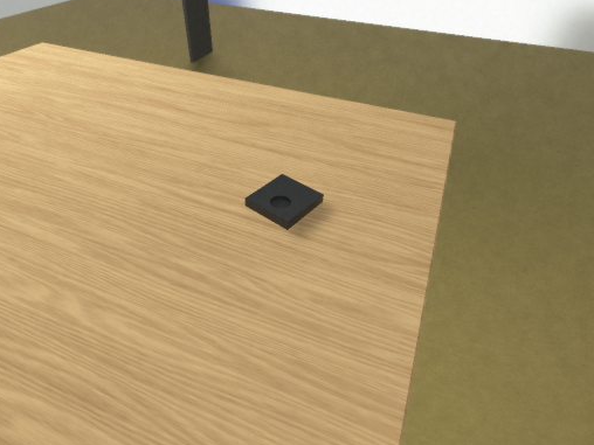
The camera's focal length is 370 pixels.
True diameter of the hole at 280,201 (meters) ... 0.022 metres
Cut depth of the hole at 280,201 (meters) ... 0.005 metres
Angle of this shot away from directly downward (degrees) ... 49°
